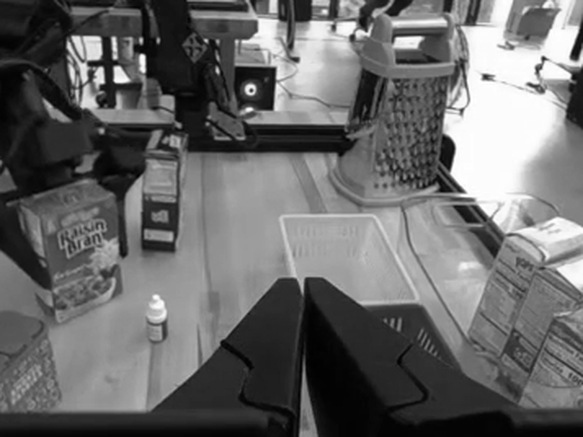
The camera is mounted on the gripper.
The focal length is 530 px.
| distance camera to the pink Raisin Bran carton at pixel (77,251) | 48 centimetres |
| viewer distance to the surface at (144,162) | 53 centimetres |
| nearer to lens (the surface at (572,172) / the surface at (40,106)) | the surface at (40,106) |
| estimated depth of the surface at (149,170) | 56 centimetres |
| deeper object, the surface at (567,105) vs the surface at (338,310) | the surface at (567,105) |
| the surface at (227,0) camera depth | 167 centimetres |
